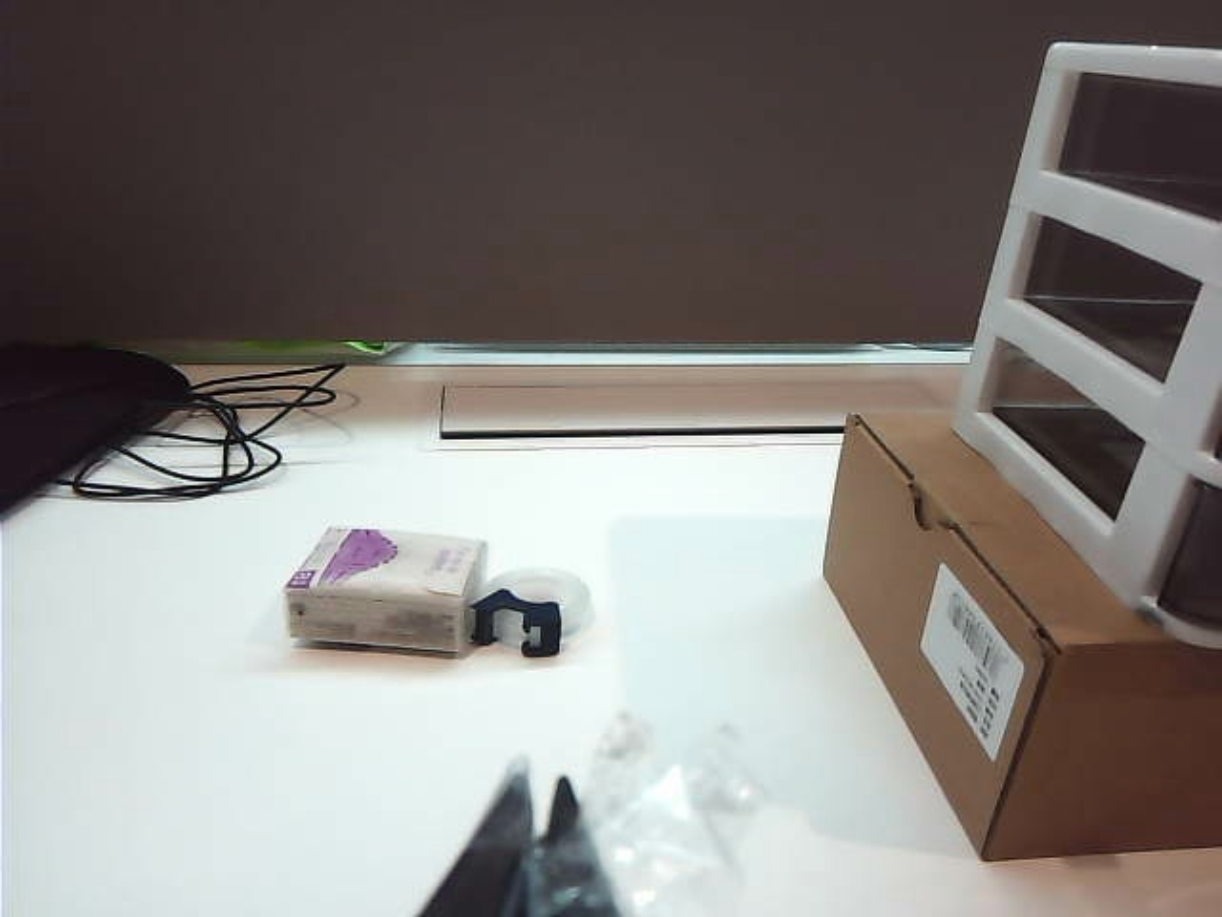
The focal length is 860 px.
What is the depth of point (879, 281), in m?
0.706
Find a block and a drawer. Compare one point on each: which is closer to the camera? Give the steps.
Block: pixel (384, 591), depth ≈ 37.6 cm
Drawer: pixel (1127, 325), depth ≈ 31.4 cm
Comparison: 31.4 < 37.6
Closer to the camera: drawer
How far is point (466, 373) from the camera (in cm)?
69.0
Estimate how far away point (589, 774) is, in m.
0.326
